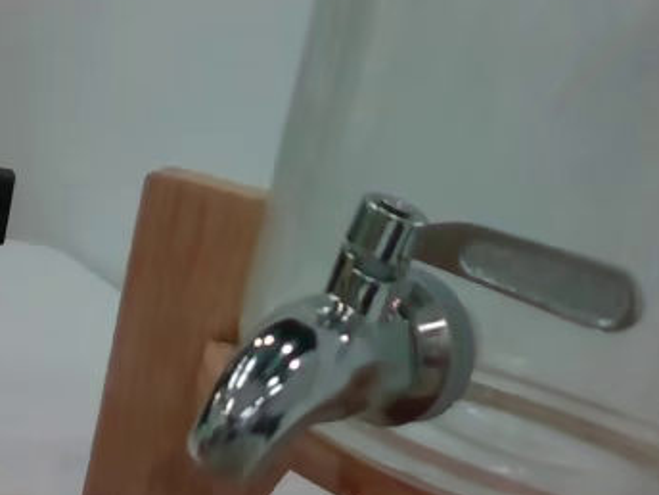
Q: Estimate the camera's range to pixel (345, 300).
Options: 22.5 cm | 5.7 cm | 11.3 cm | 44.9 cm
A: 22.5 cm
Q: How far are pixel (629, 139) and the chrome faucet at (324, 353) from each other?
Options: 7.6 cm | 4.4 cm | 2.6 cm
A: 7.6 cm
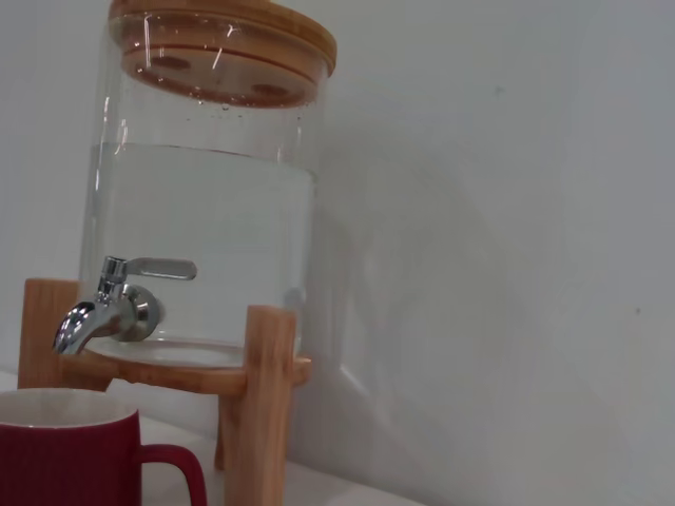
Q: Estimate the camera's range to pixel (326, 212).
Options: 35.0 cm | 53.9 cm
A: 53.9 cm
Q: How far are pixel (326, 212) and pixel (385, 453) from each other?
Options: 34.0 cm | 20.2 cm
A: 20.2 cm
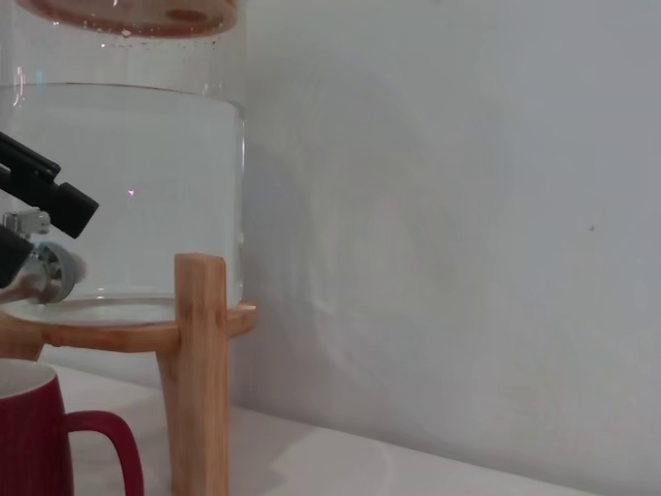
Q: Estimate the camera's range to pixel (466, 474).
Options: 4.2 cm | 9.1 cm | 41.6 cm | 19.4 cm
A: 41.6 cm
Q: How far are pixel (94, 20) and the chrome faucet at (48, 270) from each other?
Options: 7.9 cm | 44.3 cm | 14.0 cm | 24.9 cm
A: 14.0 cm
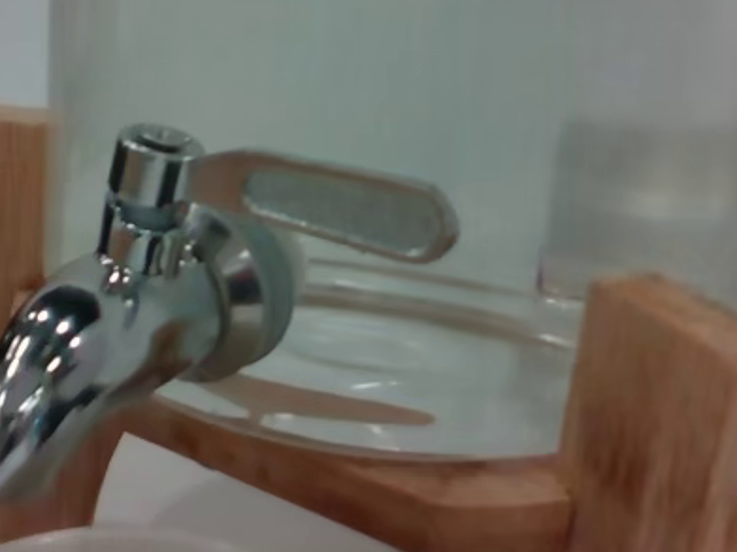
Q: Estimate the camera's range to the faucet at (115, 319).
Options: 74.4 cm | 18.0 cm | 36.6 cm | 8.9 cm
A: 18.0 cm
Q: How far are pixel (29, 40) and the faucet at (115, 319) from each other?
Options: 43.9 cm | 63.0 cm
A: 43.9 cm
